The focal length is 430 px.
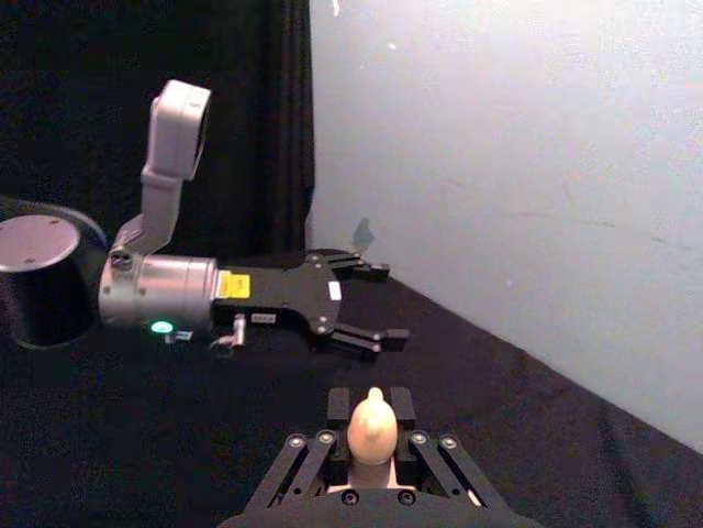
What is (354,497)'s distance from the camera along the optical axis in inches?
3.85

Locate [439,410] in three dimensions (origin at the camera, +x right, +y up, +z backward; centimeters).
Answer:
(8.8, -14.3, -42.0)

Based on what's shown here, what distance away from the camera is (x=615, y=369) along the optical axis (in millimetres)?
448

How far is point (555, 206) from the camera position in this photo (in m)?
0.482

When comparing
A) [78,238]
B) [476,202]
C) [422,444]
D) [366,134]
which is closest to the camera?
[422,444]

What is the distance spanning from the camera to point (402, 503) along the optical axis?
0.312 ft

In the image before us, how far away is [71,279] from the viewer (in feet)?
0.930

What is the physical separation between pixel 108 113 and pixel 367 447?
2.864 ft

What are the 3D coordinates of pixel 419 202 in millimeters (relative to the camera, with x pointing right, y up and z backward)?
(109, 96, -675)

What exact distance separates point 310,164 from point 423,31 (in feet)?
1.283

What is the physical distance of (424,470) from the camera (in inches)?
4.93

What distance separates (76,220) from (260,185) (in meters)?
0.662

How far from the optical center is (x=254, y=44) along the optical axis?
0.869 m

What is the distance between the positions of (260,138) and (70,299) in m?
0.706

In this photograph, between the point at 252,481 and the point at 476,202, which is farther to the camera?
the point at 476,202

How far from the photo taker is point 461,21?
0.554 meters

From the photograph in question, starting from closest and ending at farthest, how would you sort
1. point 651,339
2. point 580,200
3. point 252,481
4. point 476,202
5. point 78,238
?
point 78,238, point 252,481, point 651,339, point 580,200, point 476,202

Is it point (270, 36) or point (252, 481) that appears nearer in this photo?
point (252, 481)

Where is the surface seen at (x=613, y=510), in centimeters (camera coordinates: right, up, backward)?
(19.7, -18.4, -32.0)

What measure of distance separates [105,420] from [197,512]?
0.138m

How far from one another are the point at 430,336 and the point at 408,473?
43.8 centimetres

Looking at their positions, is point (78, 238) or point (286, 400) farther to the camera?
point (286, 400)

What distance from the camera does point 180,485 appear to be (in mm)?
319
